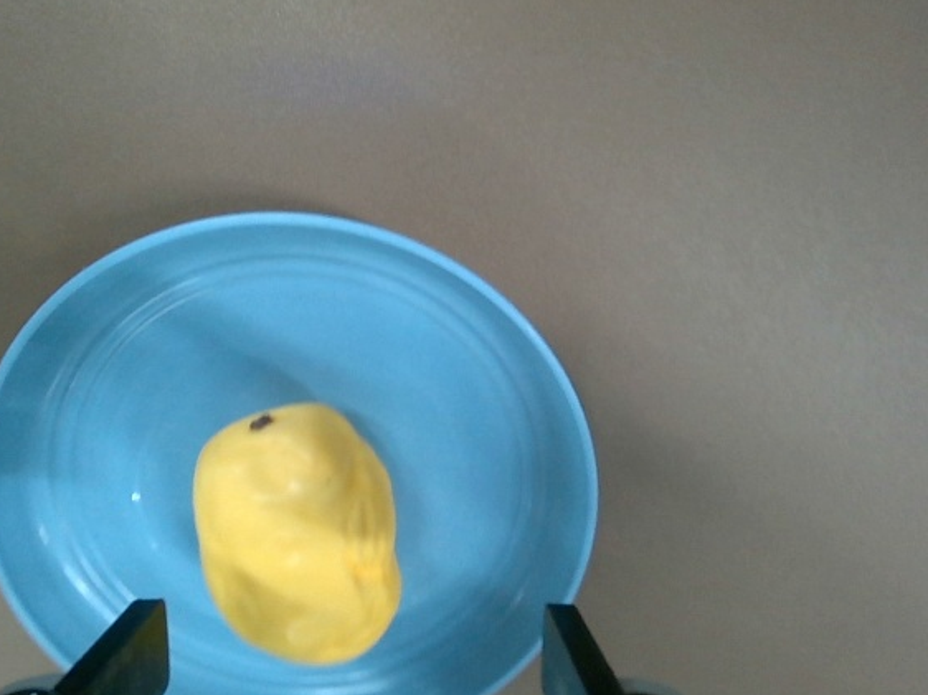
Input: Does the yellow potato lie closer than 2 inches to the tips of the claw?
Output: Yes
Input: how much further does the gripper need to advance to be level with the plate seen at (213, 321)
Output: 1.8 inches
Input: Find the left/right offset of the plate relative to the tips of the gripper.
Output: 1.9 inches to the left
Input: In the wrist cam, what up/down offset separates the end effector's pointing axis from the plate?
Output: 3.0 inches up
